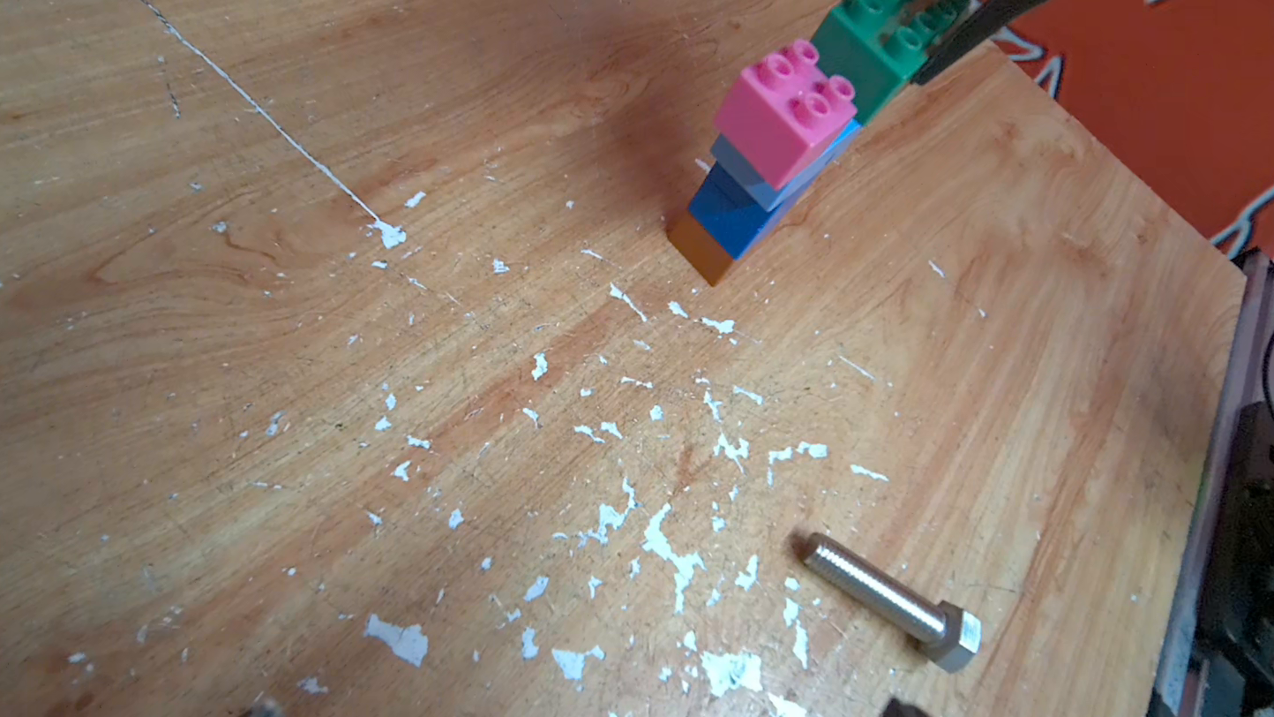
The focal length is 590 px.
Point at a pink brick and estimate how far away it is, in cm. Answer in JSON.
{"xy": [784, 115], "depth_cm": 20.0}
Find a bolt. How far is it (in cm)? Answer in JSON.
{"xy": [943, 626], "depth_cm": 21.9}
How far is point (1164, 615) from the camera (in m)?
0.281
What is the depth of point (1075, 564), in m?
0.276
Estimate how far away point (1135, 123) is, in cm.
51.3
